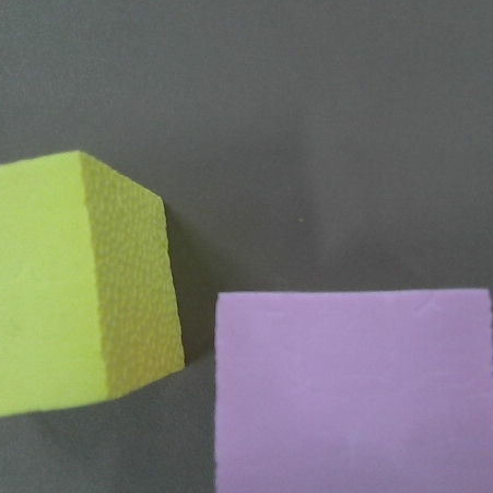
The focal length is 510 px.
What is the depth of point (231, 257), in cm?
18.0
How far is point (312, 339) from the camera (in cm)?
11.6
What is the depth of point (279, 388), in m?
0.12
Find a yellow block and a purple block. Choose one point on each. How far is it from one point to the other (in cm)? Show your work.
Yellow block: pixel (67, 307), depth ≈ 12.0 cm
Purple block: pixel (351, 391), depth ≈ 11.4 cm
Offset in the image plane ≈ 6.9 cm
Depth offset = 12.0 − 11.4 = 0.6 cm
Total distance = √(offset in the image plane² + depth offset²) = √(6.9² + 0.6²) = 6.9 cm
